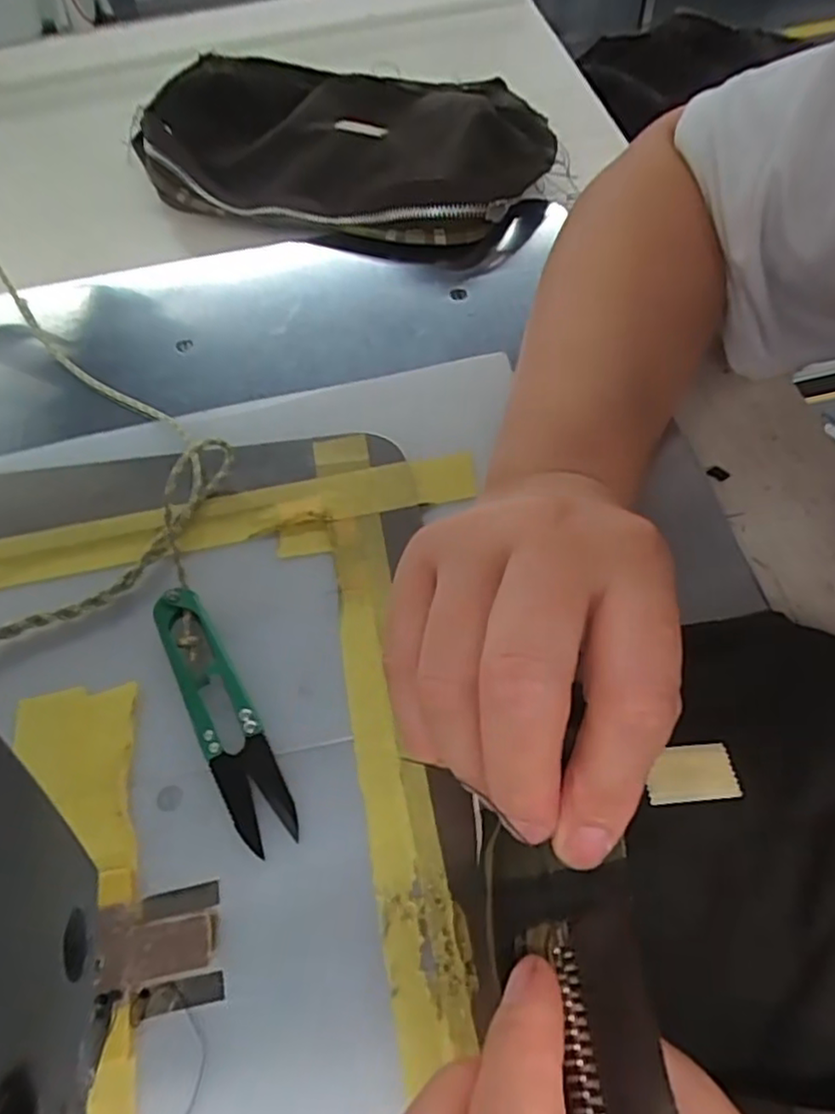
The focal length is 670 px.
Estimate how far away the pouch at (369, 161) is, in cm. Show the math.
Endpoints: (133, 134), (549, 171)
True span ~ 26.7 cm
Apparent span = sqrt((549 - 133)**2 + (171 - 134)**2) = 418 px
Depth = focal length * true span / apparent span = 670 * 26.7 / 418 = 42.8 cm
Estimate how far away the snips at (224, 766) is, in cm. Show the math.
Endpoints: (185, 588), (296, 842)
True span ~ 10.3 cm
Apparent span = sqrt((296 - 185)**2 + (842 - 588)**2) = 277 px
Depth = focal length * true span / apparent span = 670 * 10.3 / 277 = 24.9 cm
